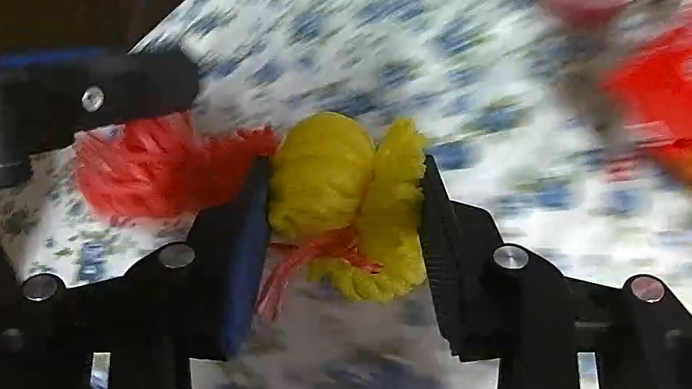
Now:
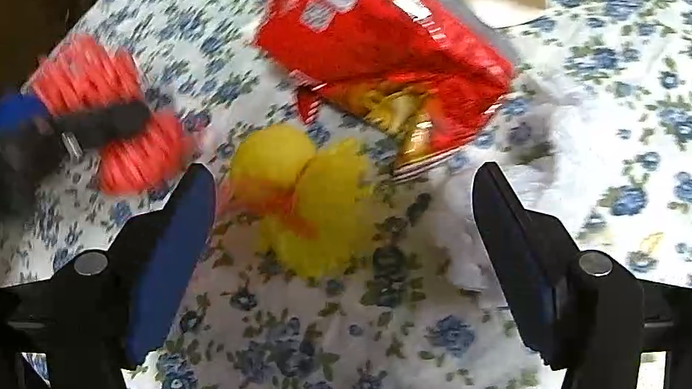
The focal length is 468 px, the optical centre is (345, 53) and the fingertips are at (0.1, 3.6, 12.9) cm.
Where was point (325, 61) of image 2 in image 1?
out of view
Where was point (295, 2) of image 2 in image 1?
[685, 44]
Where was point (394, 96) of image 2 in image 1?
out of view
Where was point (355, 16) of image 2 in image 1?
out of view
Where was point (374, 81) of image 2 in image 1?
out of view
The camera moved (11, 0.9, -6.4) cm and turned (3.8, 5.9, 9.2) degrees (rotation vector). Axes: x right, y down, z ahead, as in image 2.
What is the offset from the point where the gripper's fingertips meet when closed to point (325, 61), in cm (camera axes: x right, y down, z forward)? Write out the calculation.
Same point in image 1: out of view, so can't triangulate
Estimated depth ≈ 19.2 cm
Right of the camera = (x − centre x) × depth ÷ focal length = (325 − 345) × 19.2 ÷ 468 = -0.8 cm
Down from the camera = (y − centre y) × depth ÷ focal length = (61 − 53) × 19.2 ÷ 468 = 0.3 cm
From the fingertips = (right, down, depth) − fingertips = (-0.8, 0.3, 19.2) − (0.1, 3.6, 12.9) = (-0.9, -3.3, 6.3) cm
Between the fingers? no
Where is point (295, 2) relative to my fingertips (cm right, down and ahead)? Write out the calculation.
Same point in image 1: (685, 44)
Lens distortion: too large to triangulate
Estimated depth ≈ 18.4 cm
Right of the camera = (x − centre x) × depth ÷ focal length = (295 − 345) × 18.4 ÷ 468 = -2.0 cm
Down from the camera = (y − centre y) × depth ÷ focal length = (2 − 53) × 18.4 ÷ 468 = -2.0 cm
From the fingertips = (right, down, depth) − fingertips = (-2.0, -2.0, 18.4) − (0.1, 3.6, 12.9) = (-2.1, -5.6, 5.5) cm
Between the fingers? no
